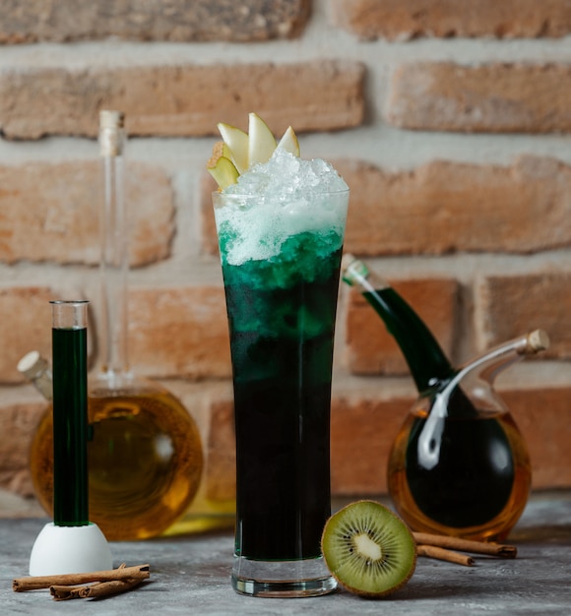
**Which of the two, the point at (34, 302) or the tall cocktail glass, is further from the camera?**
point at (34, 302)

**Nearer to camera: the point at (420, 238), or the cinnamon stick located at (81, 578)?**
cinnamon stick located at (81, 578)

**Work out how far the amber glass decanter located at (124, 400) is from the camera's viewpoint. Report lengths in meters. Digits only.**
0.994

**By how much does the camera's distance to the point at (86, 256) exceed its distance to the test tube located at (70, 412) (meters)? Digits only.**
0.185

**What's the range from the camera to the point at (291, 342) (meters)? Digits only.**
0.865

